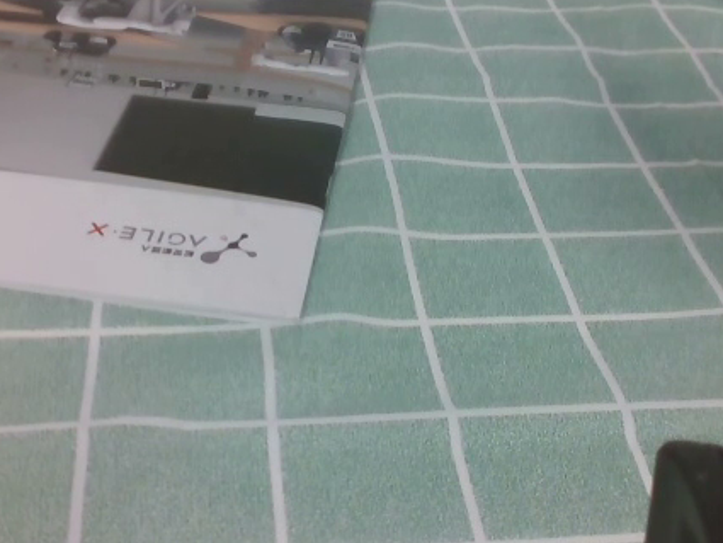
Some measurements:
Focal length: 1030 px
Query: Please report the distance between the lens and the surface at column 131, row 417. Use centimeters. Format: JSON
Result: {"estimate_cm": 27.0}
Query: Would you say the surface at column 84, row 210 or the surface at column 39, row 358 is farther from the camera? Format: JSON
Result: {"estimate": "surface at column 84, row 210"}
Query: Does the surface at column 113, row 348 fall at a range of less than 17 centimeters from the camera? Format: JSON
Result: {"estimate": false}
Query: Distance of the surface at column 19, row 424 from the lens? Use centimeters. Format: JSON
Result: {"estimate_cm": 26.5}
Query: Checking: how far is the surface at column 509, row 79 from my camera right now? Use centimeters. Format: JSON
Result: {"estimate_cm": 42.6}
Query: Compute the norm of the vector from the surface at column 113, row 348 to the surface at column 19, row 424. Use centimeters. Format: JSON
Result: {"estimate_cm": 3.5}
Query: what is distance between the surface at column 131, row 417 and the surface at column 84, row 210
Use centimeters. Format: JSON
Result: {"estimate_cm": 9.1}
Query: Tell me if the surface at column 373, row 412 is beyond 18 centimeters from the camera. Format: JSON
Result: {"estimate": true}
